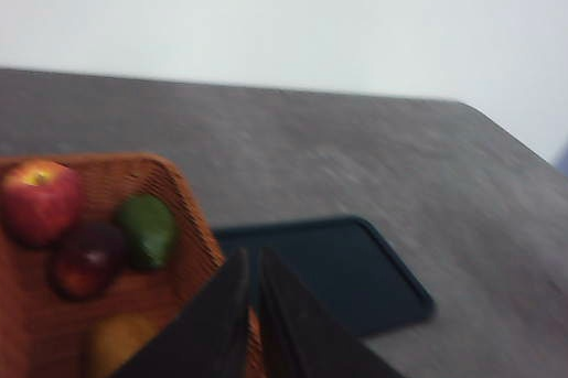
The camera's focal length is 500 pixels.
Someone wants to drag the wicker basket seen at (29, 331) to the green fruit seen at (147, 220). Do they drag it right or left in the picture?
right

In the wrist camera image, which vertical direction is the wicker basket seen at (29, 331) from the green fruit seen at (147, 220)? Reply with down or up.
down

